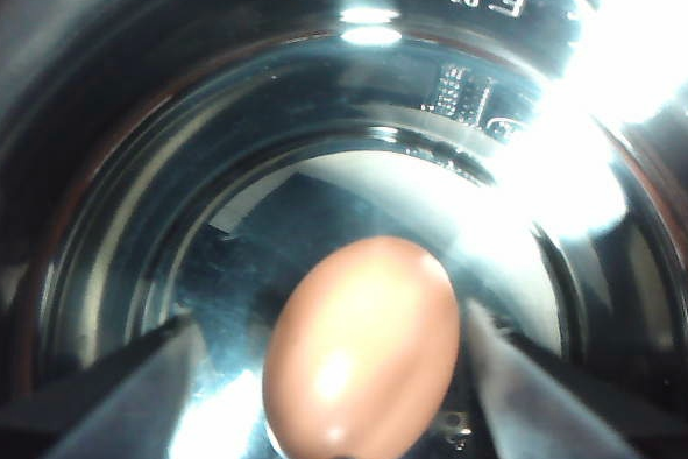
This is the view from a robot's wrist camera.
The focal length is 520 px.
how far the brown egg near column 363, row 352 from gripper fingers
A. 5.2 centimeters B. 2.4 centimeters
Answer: B
